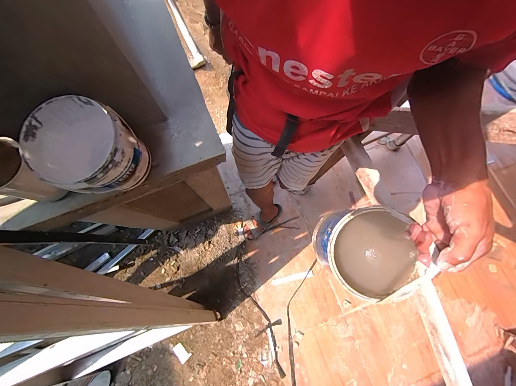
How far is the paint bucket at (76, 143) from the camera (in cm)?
34.0
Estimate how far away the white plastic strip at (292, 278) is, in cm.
115.1
